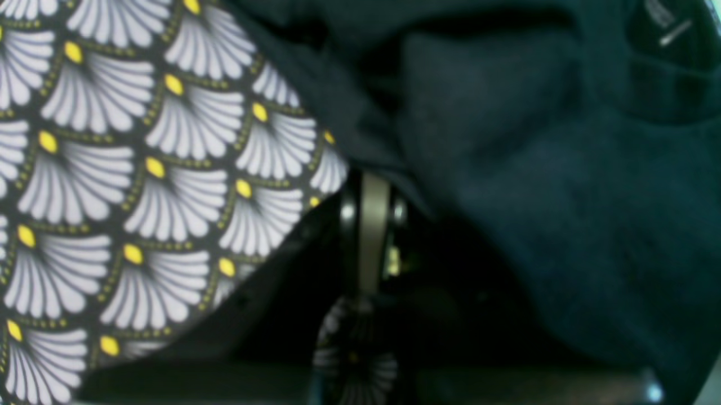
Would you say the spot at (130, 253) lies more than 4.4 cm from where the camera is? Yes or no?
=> yes
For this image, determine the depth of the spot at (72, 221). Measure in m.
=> 0.10 m
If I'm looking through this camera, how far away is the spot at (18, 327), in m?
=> 0.09 m
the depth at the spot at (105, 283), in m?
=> 0.10 m
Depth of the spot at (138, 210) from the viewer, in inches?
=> 4 in
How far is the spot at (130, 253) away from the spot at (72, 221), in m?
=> 0.02 m
